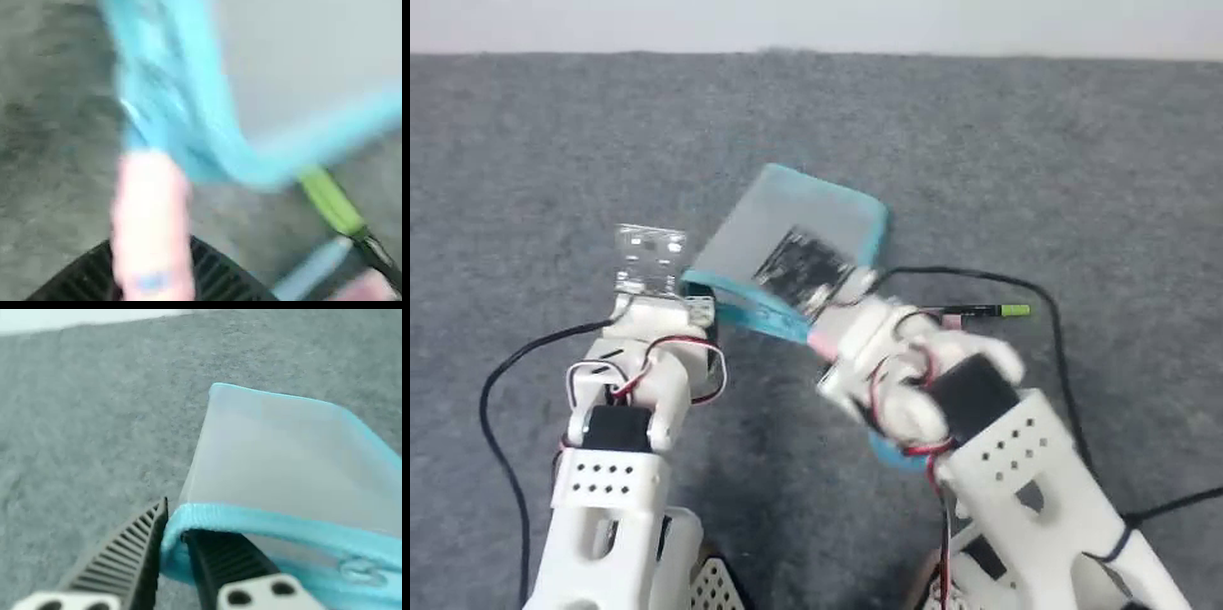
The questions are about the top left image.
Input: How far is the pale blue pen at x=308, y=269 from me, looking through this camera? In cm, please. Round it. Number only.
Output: 25
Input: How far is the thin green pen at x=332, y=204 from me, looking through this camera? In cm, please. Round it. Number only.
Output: 26
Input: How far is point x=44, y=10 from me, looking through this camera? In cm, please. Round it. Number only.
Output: 26
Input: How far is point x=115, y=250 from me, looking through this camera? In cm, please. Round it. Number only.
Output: 12
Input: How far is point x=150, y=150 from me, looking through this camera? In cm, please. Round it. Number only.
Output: 12
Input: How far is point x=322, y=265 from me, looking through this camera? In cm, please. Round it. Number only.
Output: 25
